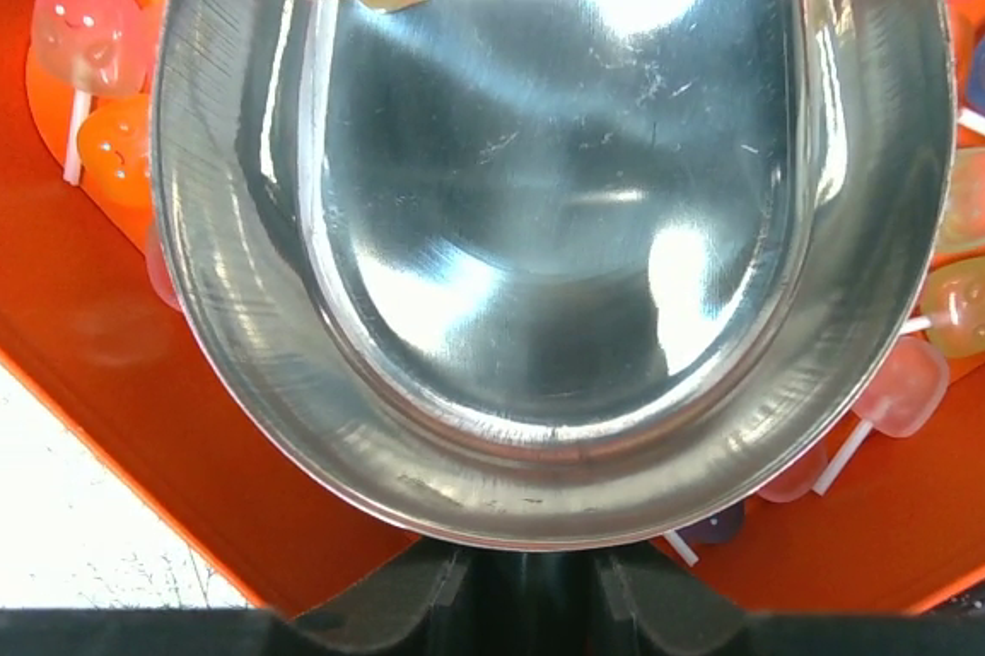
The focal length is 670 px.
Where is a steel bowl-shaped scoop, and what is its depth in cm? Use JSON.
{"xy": [543, 265], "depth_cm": 11.1}
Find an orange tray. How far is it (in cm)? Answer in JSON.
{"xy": [929, 513], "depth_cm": 13.5}
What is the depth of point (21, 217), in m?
0.14
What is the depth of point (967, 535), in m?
0.12
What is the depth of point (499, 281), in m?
0.11
